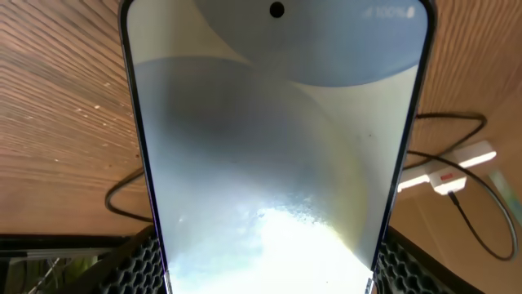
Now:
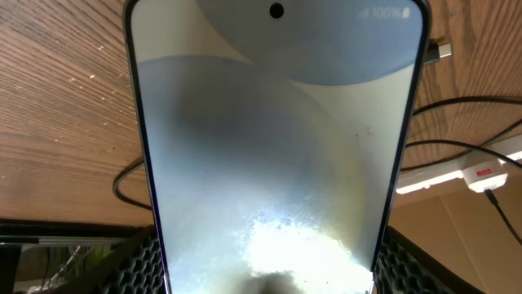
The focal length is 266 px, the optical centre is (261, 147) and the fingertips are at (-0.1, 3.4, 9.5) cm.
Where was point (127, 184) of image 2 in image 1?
[120, 196]
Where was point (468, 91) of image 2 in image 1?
[426, 109]
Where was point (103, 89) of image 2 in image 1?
[106, 117]
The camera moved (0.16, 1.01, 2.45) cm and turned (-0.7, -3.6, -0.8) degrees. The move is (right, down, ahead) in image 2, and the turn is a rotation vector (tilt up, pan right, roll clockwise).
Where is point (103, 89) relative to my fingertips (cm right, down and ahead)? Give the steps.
Match in image 1: (106, 117)
Lens distortion: small
Corrected for the turn = (106, 117) rotated by (0.7, 3.6, 0.8) degrees = (128, 113)
Disparity in x = 128 - 103 = 25 px
Pixels from centre = 128 - 261 = -133 px
Depth = (focal length * move right - pixels from centre * move ahead) / disparity = (266 * 0.16 - (-133) * 2.45) / 25 = (42.56 - (-325.85)) / 25 = 368.41 / 25 = 14.7 cm
Right of the camera = (x - centre x) * depth / focal length = (103 - 261) * 14.7 / 266 = -8.7 cm
Down from the camera = (y - centre y) * depth / focal length = (89 - 147) * 14.7 / 266 = -3.2 cm
From the fingertips = (right, down, depth) - fingertips = (-8.7, -3.2, 14.7) - (-0.1, 3.4, 9.5) = (-8.6, -6.6, 5.2) cm
Between the fingers? no
